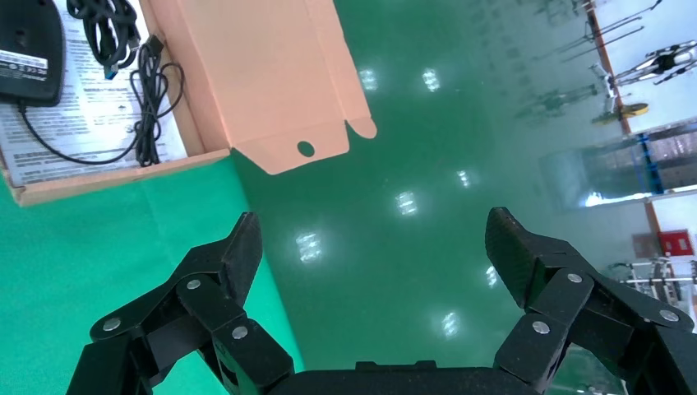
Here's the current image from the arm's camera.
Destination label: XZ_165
> what depth is the spot at 49,246 at
I need it in cm. Number only.
30.9
> Is the box lid at 255,74 in excess of 90 cm from the lens? Reply YES or NO.
NO.
> Please estimate how far the box lid at 255,74 lies from the spot at 49,246. I need it in cm. Number only.
26.8
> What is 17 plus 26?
17 plus 26 equals 43.
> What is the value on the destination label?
XZ_165
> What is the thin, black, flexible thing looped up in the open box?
A cable
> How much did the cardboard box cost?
Can't tell from the photo
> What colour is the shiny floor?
The shiny floor is green.
